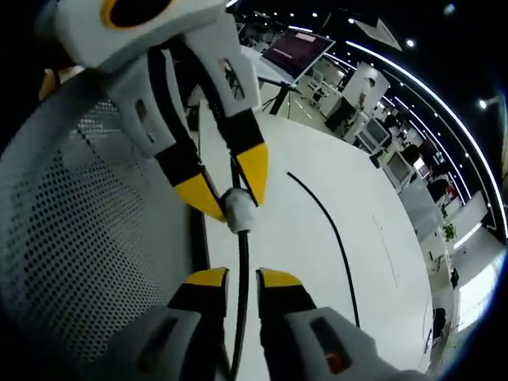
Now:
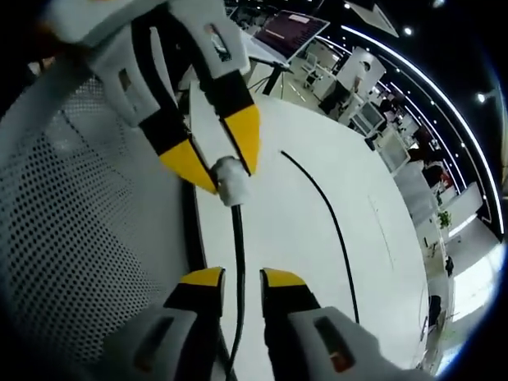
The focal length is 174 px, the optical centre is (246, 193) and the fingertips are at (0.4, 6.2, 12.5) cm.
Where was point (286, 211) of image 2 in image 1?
[291, 230]
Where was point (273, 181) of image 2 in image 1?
[279, 202]
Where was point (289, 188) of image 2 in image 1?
[294, 208]
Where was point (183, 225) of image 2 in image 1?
[190, 238]
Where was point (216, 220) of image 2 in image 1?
[221, 236]
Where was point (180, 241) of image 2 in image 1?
[186, 255]
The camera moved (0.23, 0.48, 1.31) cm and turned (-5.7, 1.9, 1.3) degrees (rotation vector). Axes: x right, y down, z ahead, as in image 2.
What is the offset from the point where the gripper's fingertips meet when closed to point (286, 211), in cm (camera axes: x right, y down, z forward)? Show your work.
Same point in image 1: (291, 230)
Lens distortion: small
Without the rotation = (291, 230) rotated by (5.7, -1.9, -1.3) degrees = (285, 211)
Shift in x = 285 − 286 = -1 px, too small to triangulate
Estimated depth ≈ 32.7 cm
Right of the camera ≈ 7.8 cm
Down from the camera ≈ 3.5 cm
From the fingertips = (right, down, depth) − fingertips = (7.8, 3.5, 32.7) − (0.4, 6.2, 12.5) = (7.4, -2.7, 20.2) cm
Between the fingers? no
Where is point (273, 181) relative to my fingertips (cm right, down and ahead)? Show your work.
Same point in image 1: (279, 202)
Lens distortion: small
Without the rotation = (279, 202) rotated by (5.7, -1.9, -1.3) degrees = (273, 184)
Shift in y = 184 − 181 = 3 px, too small to triangulate
Estimated depth ≈ 35.3 cm
Right of the camera = (x − centre x) × depth / focal length = (273 − 246) × 35.3 / 174 = 5.5 cm
Down from the camera = (y − centre y) × depth / focal length = (181 − 193) × 35.3 / 174 = -2.4 cm
From the fingertips = (right, down, depth) − fingertips = (5.5, -2.4, 35.3) − (0.4, 6.2, 12.5) = (5.1, -8.6, 22.8) cm
Between the fingers? no
